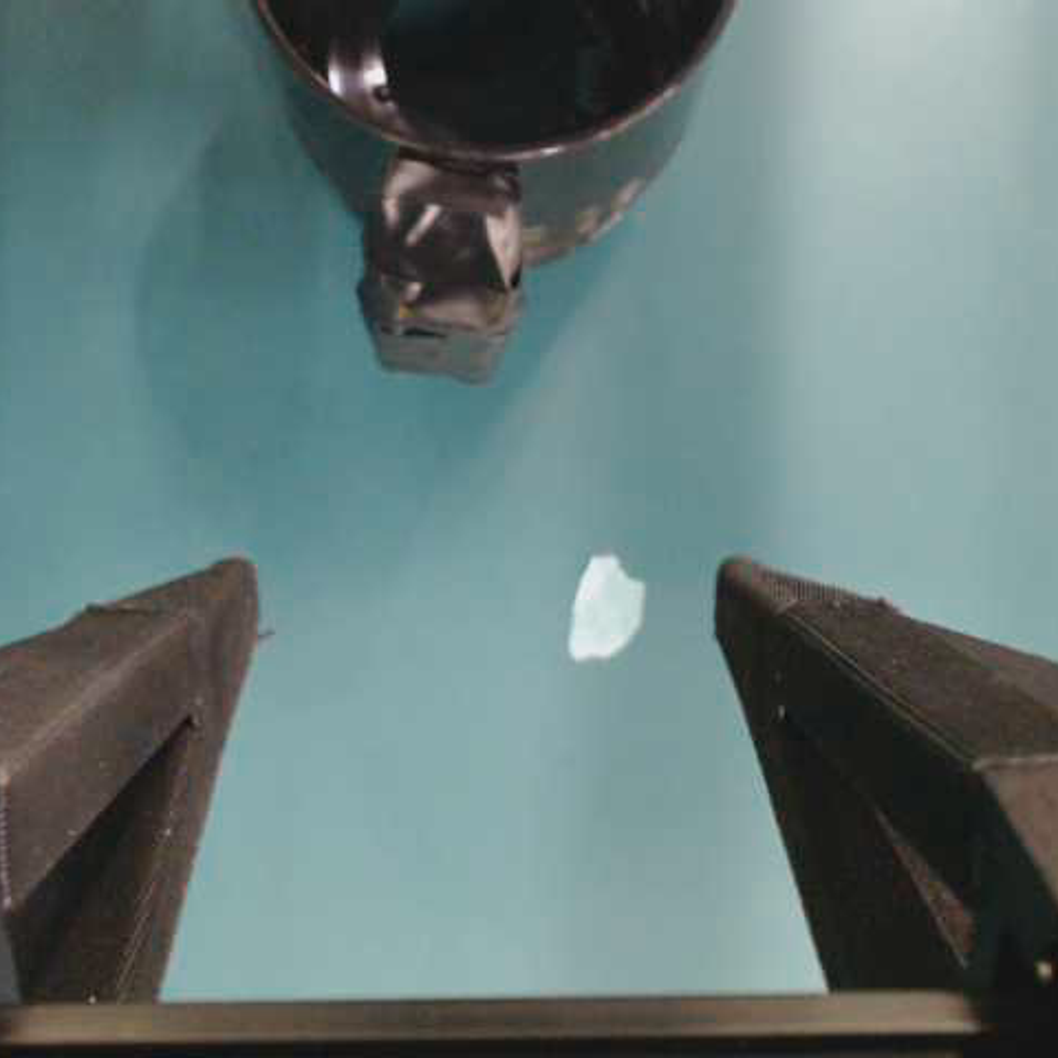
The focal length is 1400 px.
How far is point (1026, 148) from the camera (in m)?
0.261
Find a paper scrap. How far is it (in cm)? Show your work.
Position in the image: (605, 611)
Endpoints: (602, 660), (613, 555)
Apparent span = √((613 - 602)² + (660 - 555)²) = 106 px
Physical span ≈ 1.9 cm
Distance from the camera = focal length × physical span / apparent span = 1400 × 1.9 / 106 = 25.1 cm
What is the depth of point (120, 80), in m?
0.258
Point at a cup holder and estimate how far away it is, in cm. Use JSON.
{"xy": [499, 67], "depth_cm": 25.1}
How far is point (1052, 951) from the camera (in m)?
0.090
